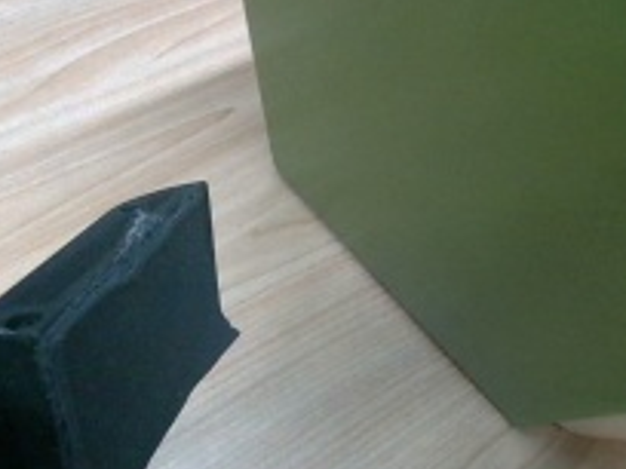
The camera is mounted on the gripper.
What's the camera depth reading for point column 204, row 467 in m?
Approximately 0.177 m
Estimate how far from the lens point column 587, row 13 is. (in m)
Approximately 0.083 m
Say how far point column 204, row 467 is from point column 81, row 65. (in m)
Approximately 0.177 m
what depth is point column 259, row 455 at
(in m)
Approximately 0.177 m
